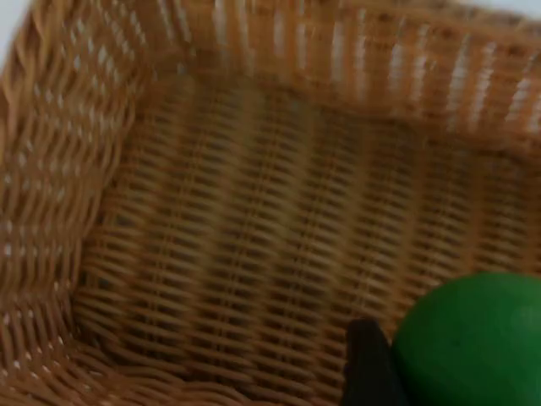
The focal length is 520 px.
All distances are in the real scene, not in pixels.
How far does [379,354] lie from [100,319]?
130 millimetres

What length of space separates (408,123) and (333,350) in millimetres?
103

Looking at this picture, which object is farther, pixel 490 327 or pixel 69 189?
pixel 69 189

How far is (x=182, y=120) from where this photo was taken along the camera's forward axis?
225 mm

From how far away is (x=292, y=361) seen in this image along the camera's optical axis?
7.62 inches

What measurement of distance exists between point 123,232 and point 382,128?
11.7 cm

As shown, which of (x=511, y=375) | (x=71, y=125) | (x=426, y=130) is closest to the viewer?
(x=511, y=375)

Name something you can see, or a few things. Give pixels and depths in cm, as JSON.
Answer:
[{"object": "green ball", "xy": [474, 339], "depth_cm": 9.5}]

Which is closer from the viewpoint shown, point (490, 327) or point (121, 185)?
point (490, 327)

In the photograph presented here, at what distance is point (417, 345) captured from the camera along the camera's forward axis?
0.10 metres

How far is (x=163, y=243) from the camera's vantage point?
20.4 cm

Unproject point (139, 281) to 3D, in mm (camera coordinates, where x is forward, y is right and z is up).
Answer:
(198, -51, -26)

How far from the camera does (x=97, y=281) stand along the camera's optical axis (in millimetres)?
198

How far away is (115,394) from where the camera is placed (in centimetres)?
17.3

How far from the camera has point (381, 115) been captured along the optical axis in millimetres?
228

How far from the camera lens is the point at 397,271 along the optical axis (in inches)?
8.13

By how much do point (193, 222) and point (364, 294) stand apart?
0.241 feet

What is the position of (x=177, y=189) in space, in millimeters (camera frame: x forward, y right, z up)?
(213, -40, 10)
